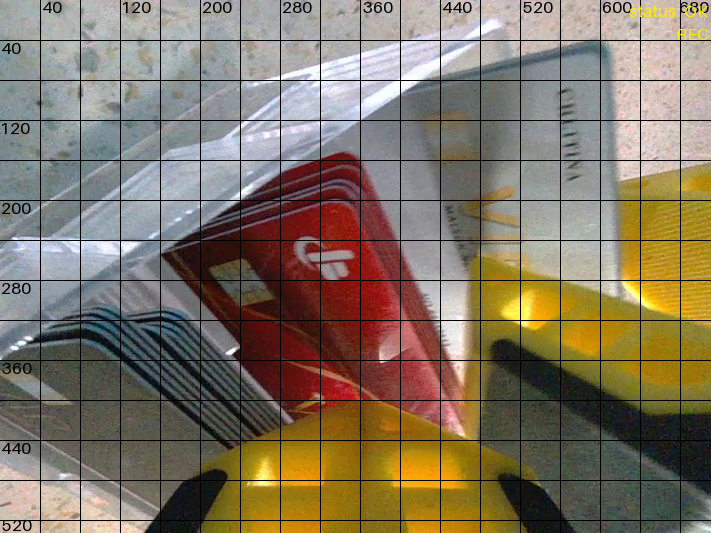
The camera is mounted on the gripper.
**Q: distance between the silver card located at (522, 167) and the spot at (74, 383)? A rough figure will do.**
3 in

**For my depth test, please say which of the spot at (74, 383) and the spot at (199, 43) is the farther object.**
the spot at (199, 43)

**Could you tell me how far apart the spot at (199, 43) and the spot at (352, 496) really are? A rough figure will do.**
4 in

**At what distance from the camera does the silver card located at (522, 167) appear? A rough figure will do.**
3 in

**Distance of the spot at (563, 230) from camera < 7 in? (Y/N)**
Y

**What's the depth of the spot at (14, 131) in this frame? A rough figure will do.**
3 in

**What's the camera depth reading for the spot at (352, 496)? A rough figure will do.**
2 in

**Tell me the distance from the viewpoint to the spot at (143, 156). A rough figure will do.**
4 in

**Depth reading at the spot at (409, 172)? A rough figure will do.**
3 in

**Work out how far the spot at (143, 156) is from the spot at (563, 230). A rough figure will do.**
4 in

